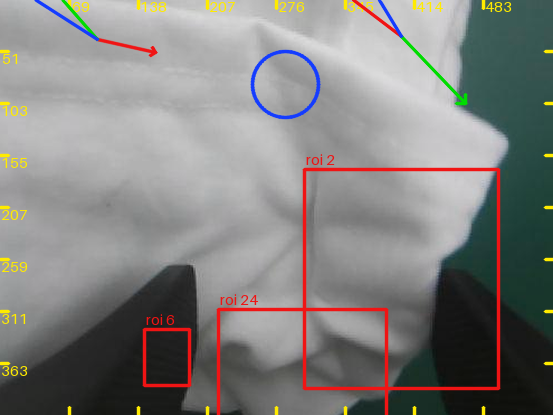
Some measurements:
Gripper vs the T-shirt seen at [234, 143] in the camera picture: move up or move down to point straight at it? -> Up.
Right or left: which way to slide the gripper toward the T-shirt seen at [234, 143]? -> Left, I think.
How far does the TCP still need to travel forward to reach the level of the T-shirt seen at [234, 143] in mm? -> 24 millimetres forward.
